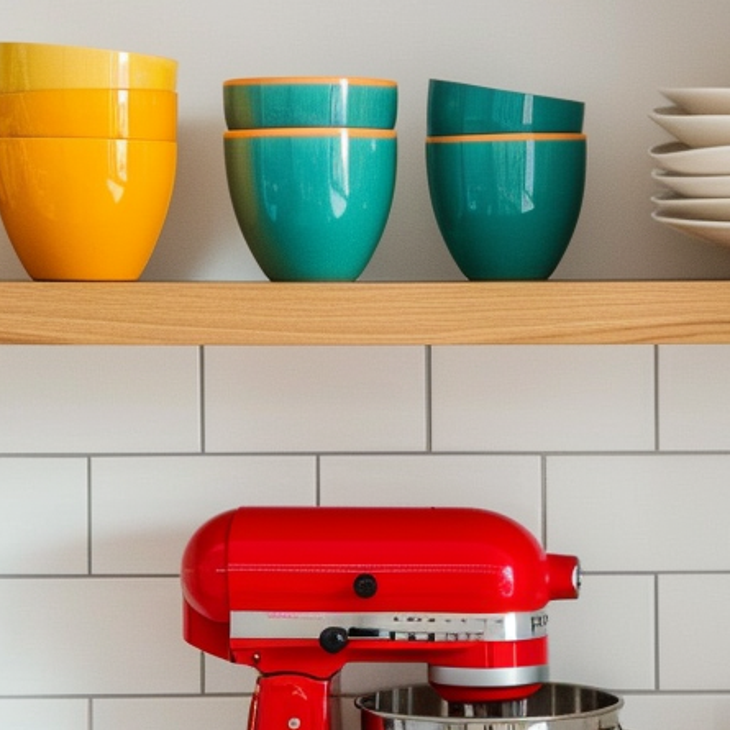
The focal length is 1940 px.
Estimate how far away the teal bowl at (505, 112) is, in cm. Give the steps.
Edge pixels: (427, 108), (584, 108)
True size ≈ 11.9 cm
Apparent size = 584 - 427 = 157 px
Depth = focal length · true size / apparent size = 1940 · 11.9 / 157 = 147.0 cm
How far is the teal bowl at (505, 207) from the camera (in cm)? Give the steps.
Edge pixels: (428, 190), (584, 190)
True size ≈ 12.0 cm
Apparent size = 584 - 428 = 156 px
Depth = focal length · true size / apparent size = 1940 · 12.0 / 156 = 149.2 cm
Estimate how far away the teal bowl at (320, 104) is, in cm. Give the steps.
Edge pixels: (223, 104), (397, 103)
True size ≈ 13.0 cm
Apparent size = √((397 - 223)² + (104 - 103)²) = 174 px
Depth = focal length · true size / apparent size = 1940 · 13.0 / 174 = 144.9 cm
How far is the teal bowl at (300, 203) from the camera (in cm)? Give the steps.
Edge pixels: (227, 184), (395, 184)
True size ≈ 12.6 cm
Apparent size = 395 - 227 = 168 px
Depth = focal length · true size / apparent size = 1940 · 12.6 / 168 = 145.5 cm
